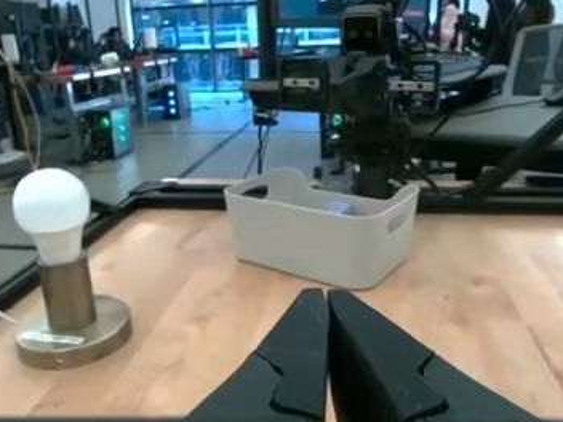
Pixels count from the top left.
To hide the white bulb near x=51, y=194, which half of the photo should you cover, the left or right?
Left.
Scanning sideways across the image, starting from which edge, right or left, would the white bulb turn up sooner?
Left.
